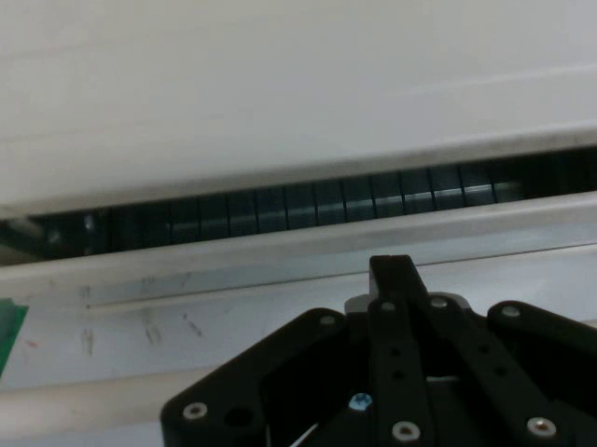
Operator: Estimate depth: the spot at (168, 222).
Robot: 489 mm, roughly.
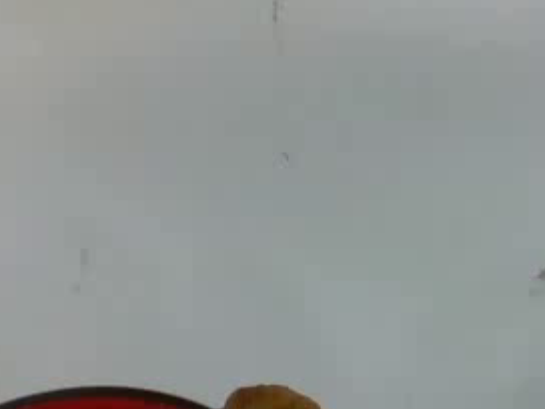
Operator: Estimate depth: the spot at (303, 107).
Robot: 506 mm, roughly.
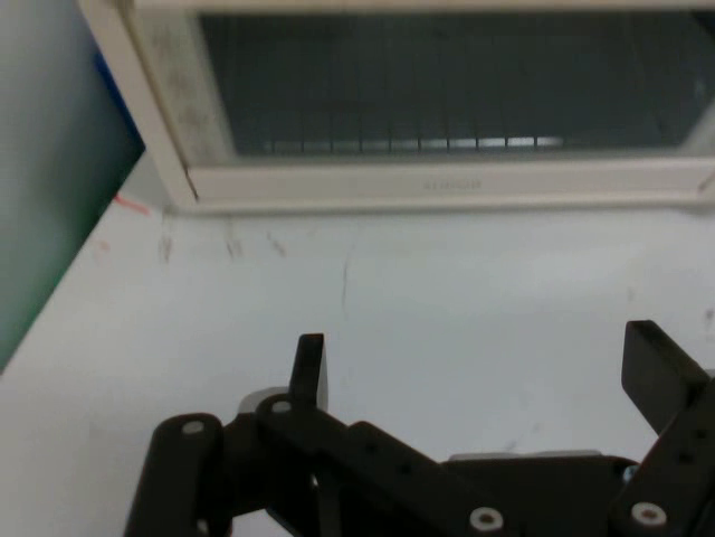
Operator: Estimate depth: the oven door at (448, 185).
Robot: 554 mm, roughly.
